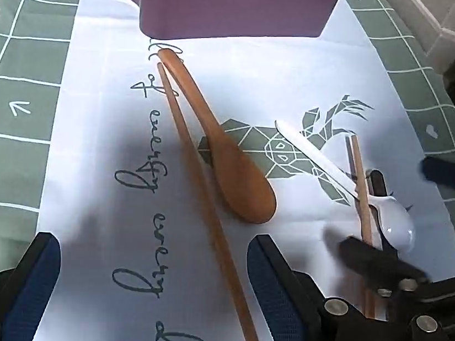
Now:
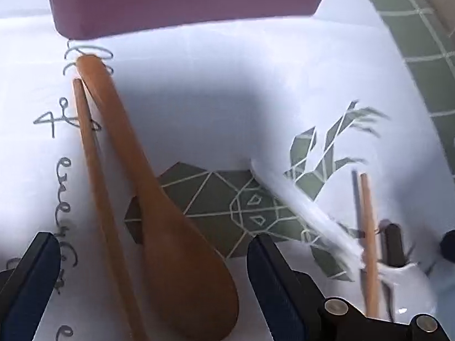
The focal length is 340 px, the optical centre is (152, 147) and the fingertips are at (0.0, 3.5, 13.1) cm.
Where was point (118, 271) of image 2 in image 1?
[196, 179]
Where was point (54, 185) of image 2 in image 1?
[149, 126]
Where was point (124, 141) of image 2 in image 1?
[197, 103]
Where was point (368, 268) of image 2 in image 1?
[360, 198]
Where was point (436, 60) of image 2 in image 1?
[413, 72]
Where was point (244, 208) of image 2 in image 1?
[273, 150]
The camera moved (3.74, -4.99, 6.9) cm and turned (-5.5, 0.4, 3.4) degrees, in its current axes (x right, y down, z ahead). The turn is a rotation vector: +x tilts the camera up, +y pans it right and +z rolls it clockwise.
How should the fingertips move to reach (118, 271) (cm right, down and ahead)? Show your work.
In image 1: (196, 179)
Lens distortion: small
Without the rotation = (196, 179) rotated by (5.5, -0.4, -3.4) degrees = (194, 144)
Parallax in y = 144 − 271 = -127 px
Pixels from centre = 144 − 147 = -3 px
Depth = (focal length × move down − pixels from centre × move ahead) / parallax = (340 × (-4.99) − (-3) × 6.9) / (-127) = (-1696.6 − (-20.7)) / (-127) = -1675.9 / (-127) = 13.2 cm
Right of the camera ≈ -1.4 cm
Down from the camera ≈ 5.1 cm
Offset = (right, down, depth) − fingertips = (-1.4, 5.1, 13.2) − (0.0, 3.5, 13.1) = (-1.4, 1.6, 0.1) cm
Between the fingers? maybe
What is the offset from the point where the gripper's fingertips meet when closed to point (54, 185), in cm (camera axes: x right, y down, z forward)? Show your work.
In image 1: (149, 126)
Lens distortion: small
Without the rotation = (149, 126) rotated by (5.5, -0.4, -3.4) degrees = (144, 93)
Parallax in y = 93 − 185 = -92 px
Pixels from centre = 93 − 147 = -54 px
Depth = (focal length × move down − pixels from centre × move ahead) / parallax = (340 × (-4.99) − (-54) × 6.9) / (-92) = (-1696.6 − (-372.6)) / (-92) = -1324 / (-92) = 14.4 cm
Right of the camera = (x − centre x) × depth / focal length = (54 − 152) × 14.4 / 340 = -4.2 cm
Down from the camera = (y − centre y) × depth / focal length = (185 − 147) × 14.4 / 340 = 1.6 cm
Offset = (right, down, depth) − fingertips = (-4.2, 1.6, 14.4) − (0.0, 3.5, 13.1) = (-4.2, -1.9, 1.3) cm
Between the fingers? no
